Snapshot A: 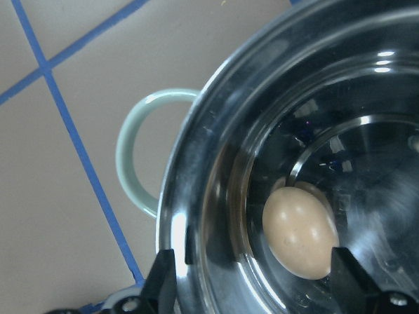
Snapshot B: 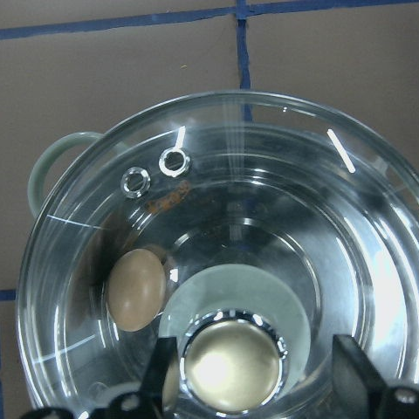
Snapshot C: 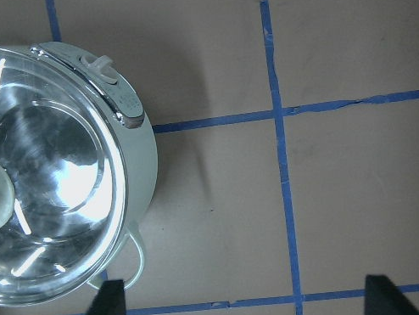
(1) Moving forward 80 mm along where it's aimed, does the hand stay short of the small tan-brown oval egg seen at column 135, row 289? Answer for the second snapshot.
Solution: yes
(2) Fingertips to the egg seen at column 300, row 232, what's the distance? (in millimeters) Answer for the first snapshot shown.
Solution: It measures 60 mm.
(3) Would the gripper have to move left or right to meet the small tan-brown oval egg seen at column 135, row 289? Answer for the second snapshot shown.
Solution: Left, I think.
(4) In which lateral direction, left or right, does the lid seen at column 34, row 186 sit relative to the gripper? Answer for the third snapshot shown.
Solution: Left, no doubt.
